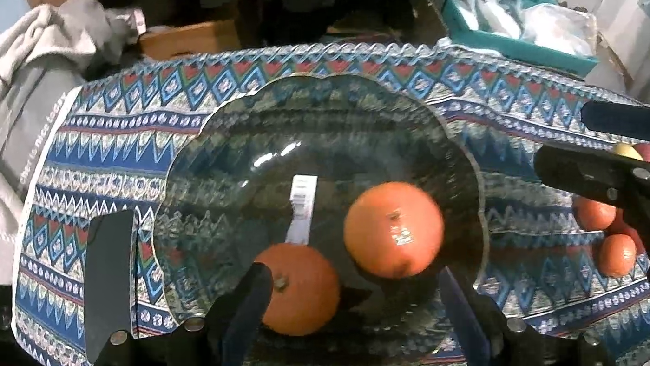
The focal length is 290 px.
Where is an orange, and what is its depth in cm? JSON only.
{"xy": [393, 227], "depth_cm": 17.5}
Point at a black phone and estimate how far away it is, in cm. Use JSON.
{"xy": [112, 236], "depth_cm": 20.9}
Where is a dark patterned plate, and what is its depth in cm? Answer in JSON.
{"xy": [346, 130], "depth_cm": 24.7}
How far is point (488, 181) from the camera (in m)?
0.226
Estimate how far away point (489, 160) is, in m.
0.236
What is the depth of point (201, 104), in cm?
27.3
